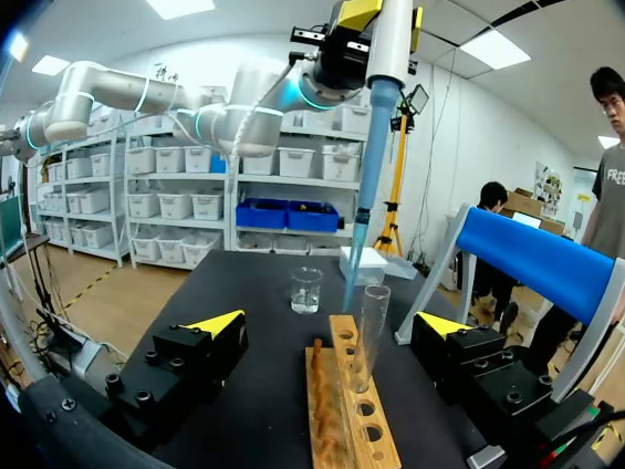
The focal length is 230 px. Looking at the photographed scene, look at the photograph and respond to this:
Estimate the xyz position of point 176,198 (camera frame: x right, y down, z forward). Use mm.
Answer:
(-1210, -313, 1803)

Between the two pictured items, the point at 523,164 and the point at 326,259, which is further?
the point at 523,164

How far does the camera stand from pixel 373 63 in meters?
0.107

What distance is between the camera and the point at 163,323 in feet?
1.199

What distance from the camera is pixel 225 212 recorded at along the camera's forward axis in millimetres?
1894

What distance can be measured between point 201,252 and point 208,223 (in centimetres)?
26.4

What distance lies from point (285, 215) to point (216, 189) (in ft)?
2.983

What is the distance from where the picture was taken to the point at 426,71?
2.067 m

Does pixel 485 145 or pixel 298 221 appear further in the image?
pixel 485 145

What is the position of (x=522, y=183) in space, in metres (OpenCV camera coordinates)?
(3.328, -0.836, 2.530)

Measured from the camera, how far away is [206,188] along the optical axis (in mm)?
2241

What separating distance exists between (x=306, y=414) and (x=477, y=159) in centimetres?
332.4

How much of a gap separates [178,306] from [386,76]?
20.63 inches

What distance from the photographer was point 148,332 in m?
0.329

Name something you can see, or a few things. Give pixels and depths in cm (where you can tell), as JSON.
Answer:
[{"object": "tip box", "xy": [364, 266]}, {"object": "tube", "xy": [371, 329], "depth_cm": 17.4}, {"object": "rack", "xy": [344, 427]}]

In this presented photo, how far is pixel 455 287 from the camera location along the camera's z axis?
81.30 inches

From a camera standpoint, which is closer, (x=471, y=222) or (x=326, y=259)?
(x=471, y=222)

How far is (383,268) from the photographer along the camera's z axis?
0.602 meters
